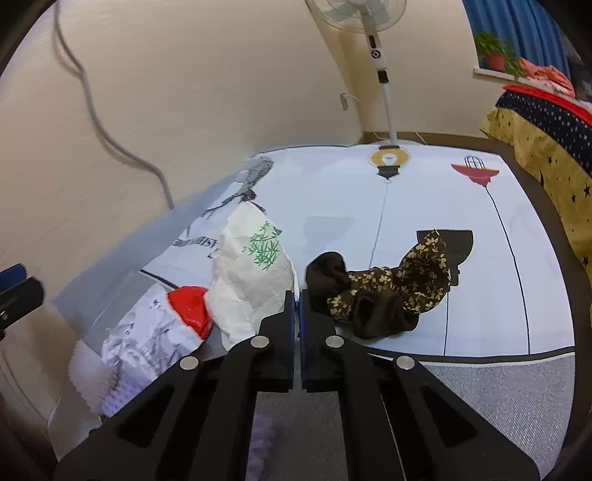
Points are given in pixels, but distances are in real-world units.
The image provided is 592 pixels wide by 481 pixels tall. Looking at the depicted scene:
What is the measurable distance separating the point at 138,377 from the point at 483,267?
28.0 centimetres

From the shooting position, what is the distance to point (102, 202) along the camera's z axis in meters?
0.214

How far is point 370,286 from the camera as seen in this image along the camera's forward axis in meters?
0.133

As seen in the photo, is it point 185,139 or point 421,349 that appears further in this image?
point 185,139

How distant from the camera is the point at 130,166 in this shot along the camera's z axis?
9.59 inches

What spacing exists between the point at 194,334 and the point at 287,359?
98 mm

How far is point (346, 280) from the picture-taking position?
135 millimetres

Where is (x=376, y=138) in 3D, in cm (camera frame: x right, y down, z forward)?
(48.1, -62.2, 119.6)

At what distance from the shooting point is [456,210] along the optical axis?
0.628 ft

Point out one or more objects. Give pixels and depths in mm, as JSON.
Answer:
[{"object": "red wrapper", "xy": [190, 309], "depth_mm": 168}, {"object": "crumpled printed white paper", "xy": [148, 340], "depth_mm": 129}, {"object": "white printed tablecloth", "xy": [406, 207], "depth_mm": 221}]

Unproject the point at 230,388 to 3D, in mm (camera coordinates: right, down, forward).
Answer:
(-19, 43, 55)

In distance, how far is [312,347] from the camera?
0.261ft

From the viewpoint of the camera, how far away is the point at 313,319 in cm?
9.8

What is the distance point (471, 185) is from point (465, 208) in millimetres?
53

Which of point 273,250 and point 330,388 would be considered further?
point 273,250

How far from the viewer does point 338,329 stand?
0.146 m

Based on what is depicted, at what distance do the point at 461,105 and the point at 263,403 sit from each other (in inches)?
58.58

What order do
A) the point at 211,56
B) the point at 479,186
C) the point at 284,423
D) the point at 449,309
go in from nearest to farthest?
the point at 284,423, the point at 449,309, the point at 479,186, the point at 211,56
